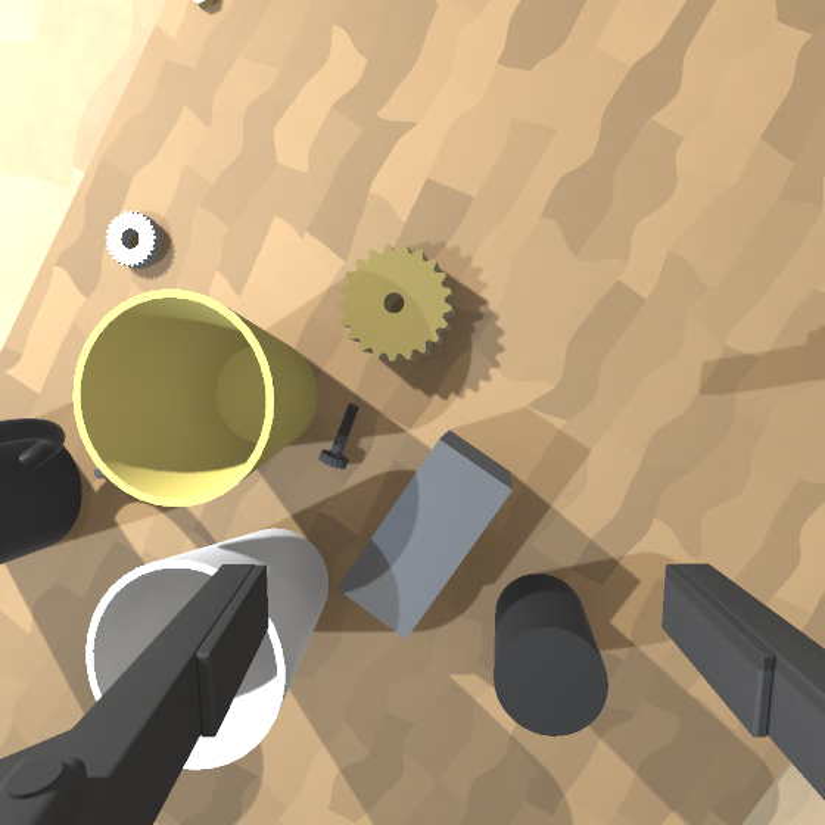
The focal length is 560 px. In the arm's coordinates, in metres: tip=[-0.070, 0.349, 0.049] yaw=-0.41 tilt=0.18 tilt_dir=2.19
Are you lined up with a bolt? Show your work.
Bolt: at (341, 441)
Going straight down, the gripper lands at: (483, 486)
Offset right in the image ≈ -0.070 m
Offset up in the image ≈ 0.013 m
Image right, in the arm's axes = (cos(yaw), sin(yaw)) = (cos(-0.41), sin(-0.41)) = (0.917, -0.399)
Image up, in the arm's axes = (-sin(yaw), cos(yaw)) = (0.399, 0.917)
Move = offset right · image right + offset up · image up = -0.070 · (0.917, -0.399) + 0.013 · (0.399, 0.917) = (-0.059, 0.040) m
Target = tip + move = (-0.070, 0.349) + (-0.059, 0.040) = (-0.129, 0.389) m
Length of the move = √((-0.059)² + 0.040²) = 0.071 m
Lined up (within 0.02 m)? 0.071 ≥ 0.02, so no
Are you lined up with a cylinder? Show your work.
Cylinder: at (547, 657)
Going straight down, the gripper lands at: (483, 486)
Offset right in the image ≈ 0.025 m
Offset up in the image ≈ -0.062 m
Image right, in the arm's axes = (cos(yaw), sin(yaw)) = (cos(-0.41), sin(-0.41)) = (0.917, -0.399)
Image up, in the arm's axes = (-sin(yaw), cos(yaw)) = (0.399, 0.917)
Move = offset right · image right + offset up · image up = 0.025 · (0.917, -0.399) + (-0.062) · (0.399, 0.917) = (-0.002, -0.067) m
Target = tip + move = (-0.070, 0.349) + (-0.002, -0.067) = (-0.072, 0.282) m
Length of the move = √((-0.002)² + (-0.067)²) = 0.067 m
Lined up (within 0.02 m)? 0.067 ≥ 0.02, so no
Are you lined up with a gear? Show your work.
Gear: at (382, 295)
Going straight down, the gripper lands at: (483, 486)
Offset right in the image ≈ -0.047 m
Offset up in the image ≈ 0.082 m
Image right, in the arm's axes = (cos(yaw), sin(yaw)) = (cos(-0.41), sin(-0.41)) = (0.917, -0.399)
Image up, in the arm's axes = (-sin(yaw), cos(yaw)) = (0.399, 0.917)
Move = offset right · image right + offset up · image up = -0.047 · (0.917, -0.399) + 0.082 · (0.399, 0.917) = (-0.010, 0.094) m
Target = tip + move = (-0.070, 0.349) + (-0.010, 0.094) = (-0.080, 0.443) m
Length of the move = √((-0.010)² + 0.094²) = 0.095 m
Lined up (within 0.02 m)? 0.095 ≥ 0.02, so no
